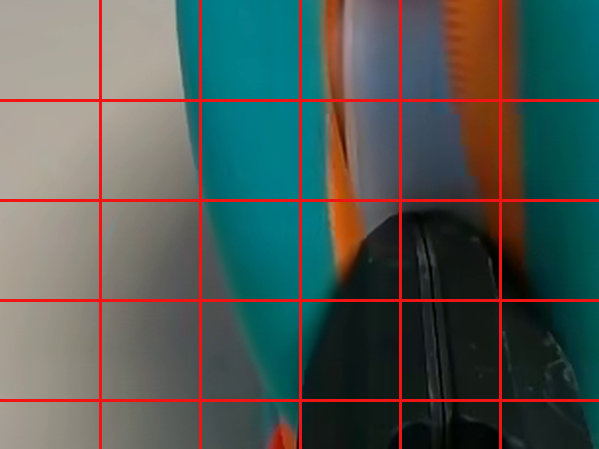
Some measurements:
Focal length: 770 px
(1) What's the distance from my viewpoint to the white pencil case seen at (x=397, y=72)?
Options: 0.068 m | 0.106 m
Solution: 0.106 m
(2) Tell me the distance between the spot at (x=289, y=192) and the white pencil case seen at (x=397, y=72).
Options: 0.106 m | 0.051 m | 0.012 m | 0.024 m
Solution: 0.024 m
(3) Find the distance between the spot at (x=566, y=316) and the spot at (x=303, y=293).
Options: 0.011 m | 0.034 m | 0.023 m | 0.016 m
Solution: 0.034 m
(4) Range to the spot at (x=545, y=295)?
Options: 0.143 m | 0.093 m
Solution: 0.093 m
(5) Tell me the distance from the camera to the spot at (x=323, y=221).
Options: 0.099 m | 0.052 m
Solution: 0.099 m
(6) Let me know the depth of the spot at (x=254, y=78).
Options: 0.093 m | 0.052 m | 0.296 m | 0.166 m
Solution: 0.093 m
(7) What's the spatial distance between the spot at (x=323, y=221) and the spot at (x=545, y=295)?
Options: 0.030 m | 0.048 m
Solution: 0.030 m
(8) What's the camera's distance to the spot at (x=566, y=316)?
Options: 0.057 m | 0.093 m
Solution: 0.093 m
